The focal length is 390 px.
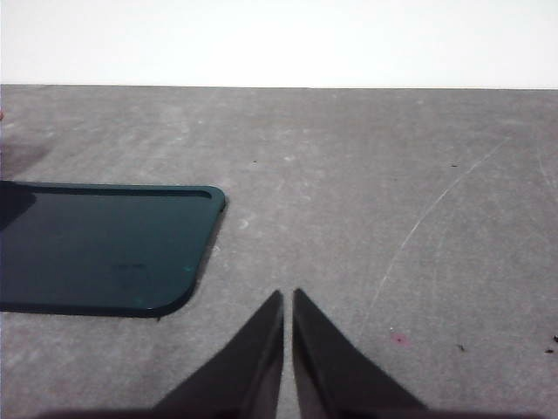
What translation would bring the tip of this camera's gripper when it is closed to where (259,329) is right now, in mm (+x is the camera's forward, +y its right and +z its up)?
(-29, -7, 0)

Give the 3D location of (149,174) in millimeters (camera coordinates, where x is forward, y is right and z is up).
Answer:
(434, -150, 38)

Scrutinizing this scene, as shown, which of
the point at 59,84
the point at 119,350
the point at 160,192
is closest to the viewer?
the point at 119,350

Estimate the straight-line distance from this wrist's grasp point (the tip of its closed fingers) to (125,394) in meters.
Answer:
0.152

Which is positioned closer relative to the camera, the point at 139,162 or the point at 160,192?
the point at 160,192

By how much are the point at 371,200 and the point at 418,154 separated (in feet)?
0.398

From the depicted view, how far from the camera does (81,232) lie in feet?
1.123

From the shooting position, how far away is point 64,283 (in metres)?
0.289

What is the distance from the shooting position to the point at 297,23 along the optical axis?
2.050 feet

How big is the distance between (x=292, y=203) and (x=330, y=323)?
11.19 inches

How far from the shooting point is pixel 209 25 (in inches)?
25.11

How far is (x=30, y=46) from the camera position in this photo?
0.679 meters

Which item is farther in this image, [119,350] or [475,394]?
[119,350]

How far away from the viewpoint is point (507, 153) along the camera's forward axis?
46.2cm

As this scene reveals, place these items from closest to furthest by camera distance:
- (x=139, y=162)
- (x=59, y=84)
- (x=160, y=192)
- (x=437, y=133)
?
(x=160, y=192) → (x=139, y=162) → (x=437, y=133) → (x=59, y=84)

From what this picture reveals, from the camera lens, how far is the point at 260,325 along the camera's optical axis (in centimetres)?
9.7

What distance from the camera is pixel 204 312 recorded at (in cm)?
26.9

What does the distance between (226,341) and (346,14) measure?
546 millimetres

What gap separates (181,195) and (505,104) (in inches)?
19.86

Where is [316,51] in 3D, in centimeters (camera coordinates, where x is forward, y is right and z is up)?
(64.6, 4.9, 25.6)

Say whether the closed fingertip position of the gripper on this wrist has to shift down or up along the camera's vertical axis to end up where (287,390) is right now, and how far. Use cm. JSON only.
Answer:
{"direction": "down", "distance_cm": 7.2}

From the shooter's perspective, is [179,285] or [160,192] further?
[160,192]

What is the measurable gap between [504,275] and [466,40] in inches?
18.40

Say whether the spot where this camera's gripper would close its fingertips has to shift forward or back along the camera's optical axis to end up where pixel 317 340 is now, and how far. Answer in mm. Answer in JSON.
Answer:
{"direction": "back", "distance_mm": 35}

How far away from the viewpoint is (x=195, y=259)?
0.306 meters

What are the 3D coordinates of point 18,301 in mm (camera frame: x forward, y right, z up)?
(272, -184, -64)

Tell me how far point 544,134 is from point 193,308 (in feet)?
1.588
